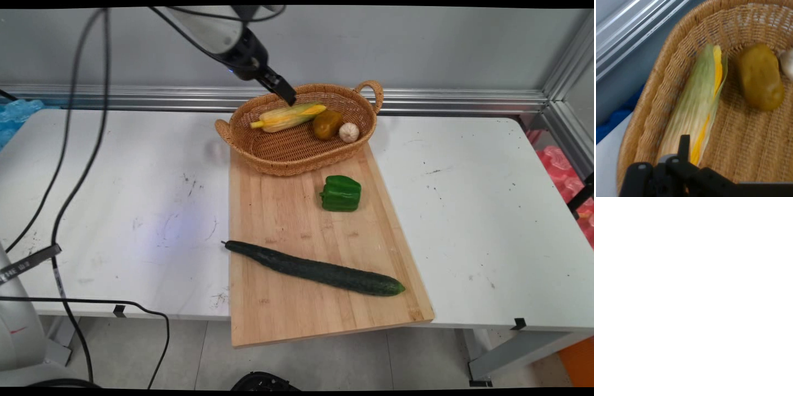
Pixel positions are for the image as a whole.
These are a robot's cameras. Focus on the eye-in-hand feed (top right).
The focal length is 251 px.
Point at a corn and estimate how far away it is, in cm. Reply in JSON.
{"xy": [690, 113], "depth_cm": 30.2}
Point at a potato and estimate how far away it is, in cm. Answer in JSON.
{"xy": [761, 76], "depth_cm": 31.7}
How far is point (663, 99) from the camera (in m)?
0.337
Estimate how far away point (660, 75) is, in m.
0.313
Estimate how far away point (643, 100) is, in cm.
29.2
